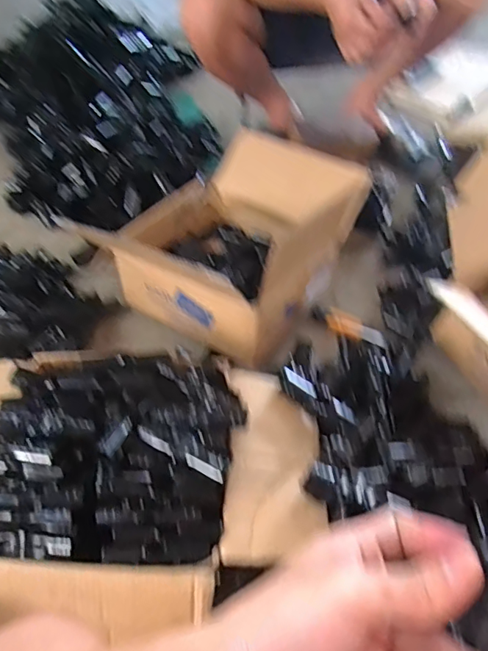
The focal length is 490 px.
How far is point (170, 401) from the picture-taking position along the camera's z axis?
2.343 feet

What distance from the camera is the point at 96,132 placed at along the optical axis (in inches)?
45.06

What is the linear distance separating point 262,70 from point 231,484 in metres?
0.951

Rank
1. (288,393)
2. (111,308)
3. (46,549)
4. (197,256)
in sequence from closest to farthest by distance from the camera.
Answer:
1. (46,549)
2. (288,393)
3. (111,308)
4. (197,256)

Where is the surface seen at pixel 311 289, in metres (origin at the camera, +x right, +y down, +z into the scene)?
(0.134, -0.072, 0.970)

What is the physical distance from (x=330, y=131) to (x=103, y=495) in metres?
1.057

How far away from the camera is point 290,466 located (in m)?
0.691

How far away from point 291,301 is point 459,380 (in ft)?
1.084

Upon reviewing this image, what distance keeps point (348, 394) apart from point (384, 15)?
2.317 ft

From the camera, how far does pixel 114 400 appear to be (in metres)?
0.694

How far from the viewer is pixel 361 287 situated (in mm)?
1046

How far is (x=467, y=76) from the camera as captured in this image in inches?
68.07

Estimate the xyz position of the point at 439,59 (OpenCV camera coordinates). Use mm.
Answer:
(689, -935, 1735)

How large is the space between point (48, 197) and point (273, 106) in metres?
0.590

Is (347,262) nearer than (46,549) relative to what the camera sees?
No

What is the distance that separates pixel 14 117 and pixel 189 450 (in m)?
1.099

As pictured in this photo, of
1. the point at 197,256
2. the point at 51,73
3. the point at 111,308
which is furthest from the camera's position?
the point at 51,73

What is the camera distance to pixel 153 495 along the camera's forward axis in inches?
23.80

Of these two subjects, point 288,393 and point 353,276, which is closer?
point 288,393

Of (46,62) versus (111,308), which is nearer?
(111,308)

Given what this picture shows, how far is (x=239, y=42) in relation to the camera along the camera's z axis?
3.501 ft

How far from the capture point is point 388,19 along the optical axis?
0.920 metres

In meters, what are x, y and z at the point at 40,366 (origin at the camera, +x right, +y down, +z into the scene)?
(-0.310, 0.062, 0.752)
